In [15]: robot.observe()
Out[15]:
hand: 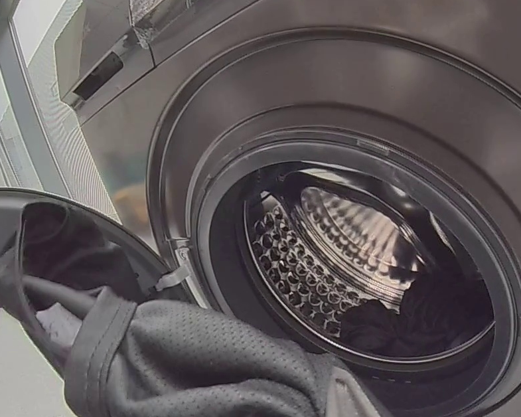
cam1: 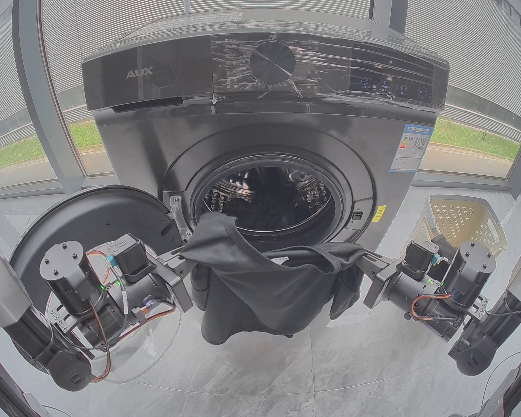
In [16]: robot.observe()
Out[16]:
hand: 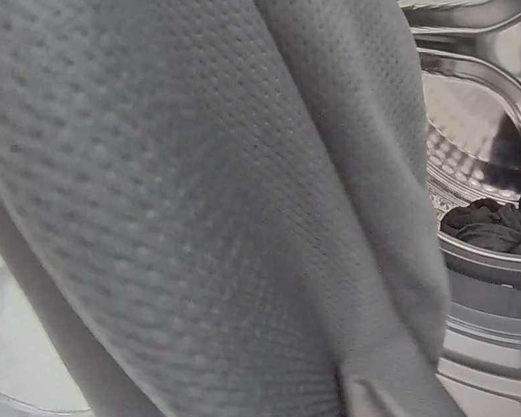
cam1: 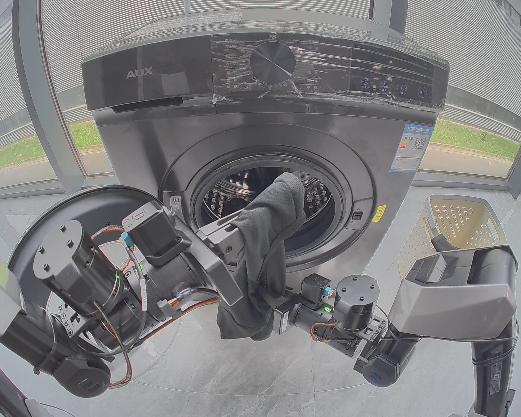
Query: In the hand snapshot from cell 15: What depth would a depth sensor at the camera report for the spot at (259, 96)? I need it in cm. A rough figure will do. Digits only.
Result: 24
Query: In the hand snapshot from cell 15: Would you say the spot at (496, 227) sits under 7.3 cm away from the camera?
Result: no
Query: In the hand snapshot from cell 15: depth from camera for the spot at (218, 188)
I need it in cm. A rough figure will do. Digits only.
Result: 31
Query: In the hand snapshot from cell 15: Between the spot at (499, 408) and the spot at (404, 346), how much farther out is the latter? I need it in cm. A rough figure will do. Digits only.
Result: 20
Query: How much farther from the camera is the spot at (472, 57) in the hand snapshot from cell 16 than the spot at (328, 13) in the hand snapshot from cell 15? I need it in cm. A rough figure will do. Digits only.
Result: 18
